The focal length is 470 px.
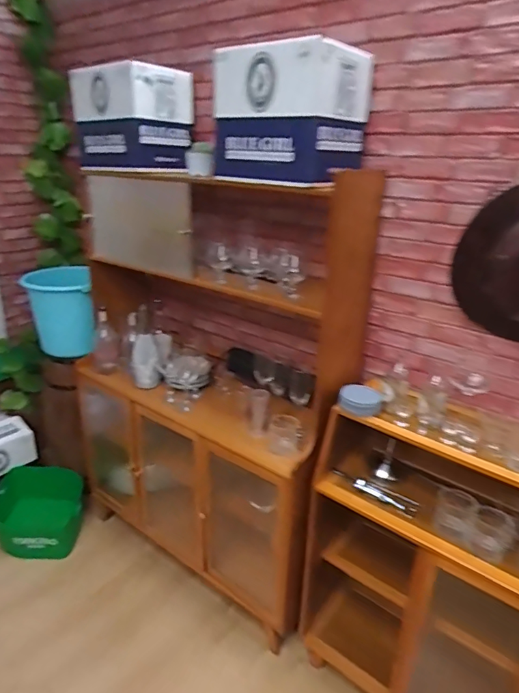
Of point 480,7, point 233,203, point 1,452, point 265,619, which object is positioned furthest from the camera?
point 1,452

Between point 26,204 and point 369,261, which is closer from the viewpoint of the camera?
point 369,261

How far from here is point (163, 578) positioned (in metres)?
1.683

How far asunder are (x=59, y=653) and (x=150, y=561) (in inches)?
15.60

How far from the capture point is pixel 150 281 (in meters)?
1.567

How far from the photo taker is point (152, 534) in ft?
5.321

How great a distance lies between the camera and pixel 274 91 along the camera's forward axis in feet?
3.445

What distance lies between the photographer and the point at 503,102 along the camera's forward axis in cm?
98.6

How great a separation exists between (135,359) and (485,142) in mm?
1150

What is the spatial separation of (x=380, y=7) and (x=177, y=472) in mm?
1395

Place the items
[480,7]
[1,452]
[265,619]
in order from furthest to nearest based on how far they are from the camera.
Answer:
[1,452] → [265,619] → [480,7]

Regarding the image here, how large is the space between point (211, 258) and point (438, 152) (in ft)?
2.057

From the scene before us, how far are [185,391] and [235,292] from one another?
0.407 m

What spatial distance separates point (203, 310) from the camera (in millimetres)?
1754

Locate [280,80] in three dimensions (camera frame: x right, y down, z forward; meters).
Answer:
(0.045, -0.578, 1.027)

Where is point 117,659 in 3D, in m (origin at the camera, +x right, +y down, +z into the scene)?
(-0.427, 0.944, 1.421)

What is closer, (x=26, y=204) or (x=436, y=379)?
(x=436, y=379)

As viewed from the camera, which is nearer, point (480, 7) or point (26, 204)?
point (480, 7)

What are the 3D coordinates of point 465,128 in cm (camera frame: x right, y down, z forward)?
(45.8, -48.4, 104.9)

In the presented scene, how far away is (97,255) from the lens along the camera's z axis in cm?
159.6

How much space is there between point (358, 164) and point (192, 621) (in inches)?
58.43

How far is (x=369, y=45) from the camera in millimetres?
1085

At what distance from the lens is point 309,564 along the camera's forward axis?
1281mm
